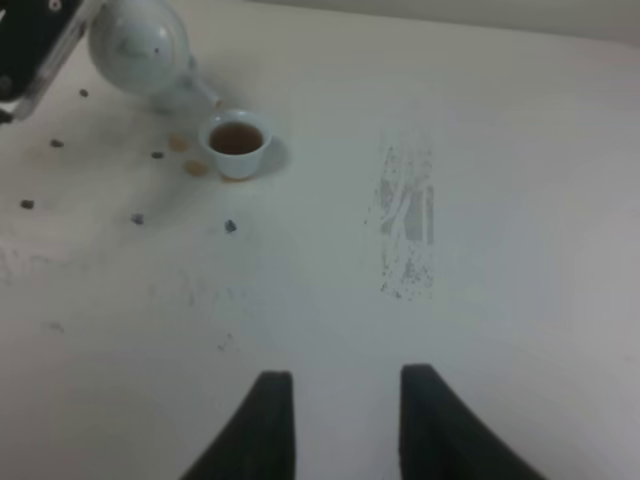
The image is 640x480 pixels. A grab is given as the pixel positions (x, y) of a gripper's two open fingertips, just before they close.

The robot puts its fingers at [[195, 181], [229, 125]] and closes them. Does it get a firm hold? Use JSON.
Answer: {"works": true}

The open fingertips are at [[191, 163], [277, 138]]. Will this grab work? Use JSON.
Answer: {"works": true}

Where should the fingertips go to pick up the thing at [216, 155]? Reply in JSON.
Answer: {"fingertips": [[191, 160], [284, 151]]}

